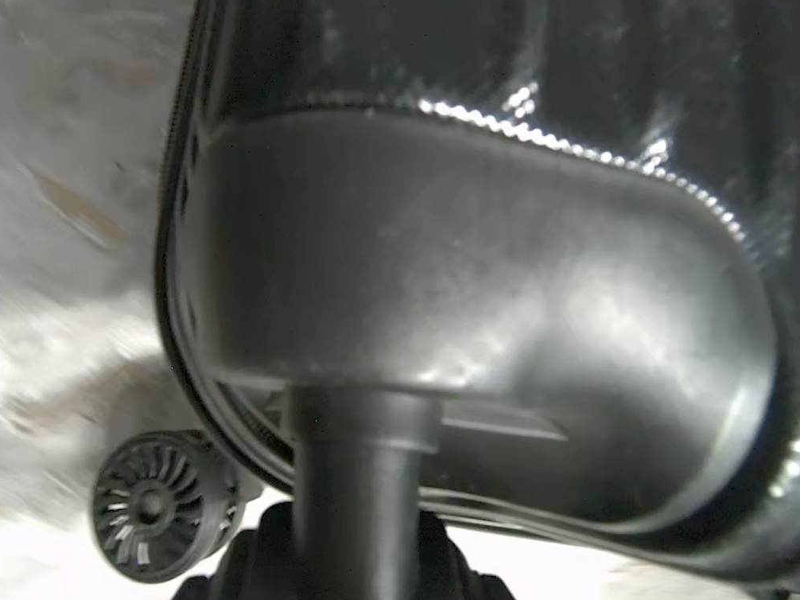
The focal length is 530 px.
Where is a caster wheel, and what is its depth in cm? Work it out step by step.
Position in the image: (165, 487)
Opposite edges: (123, 444), (201, 560)
Size in the image = sqrt((201 - 123)^2 + (560 - 444)^2) = 140 px
Physical size ≈ 5.3 cm
Distance from the camera = focal length * physical size / size in the image = 530 * 5.3 / 140 = 20.1 cm
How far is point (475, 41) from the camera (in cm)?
6.5
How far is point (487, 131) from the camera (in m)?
0.064
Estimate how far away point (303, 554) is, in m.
0.070
